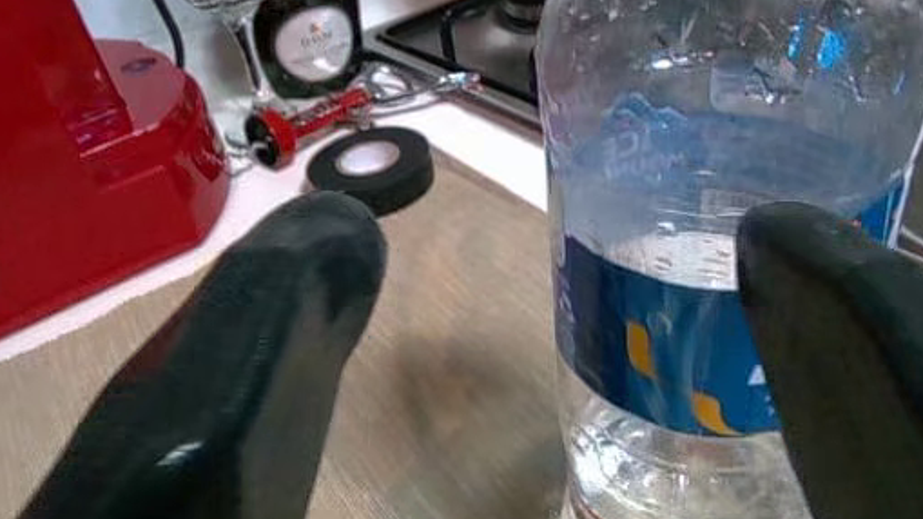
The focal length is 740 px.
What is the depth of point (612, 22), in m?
0.11
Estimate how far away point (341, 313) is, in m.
0.08
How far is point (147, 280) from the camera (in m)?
0.38
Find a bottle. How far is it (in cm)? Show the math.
Pixel: (738, 182)
Endpoints: (546, 161), (913, 161)
Span in the image = 913 − 546 = 367 px
Actual span ≈ 5.7 cm
Depth = focal length × actual span ÷ span in the image = 740 × 5.7 ÷ 367 = 11.5 cm
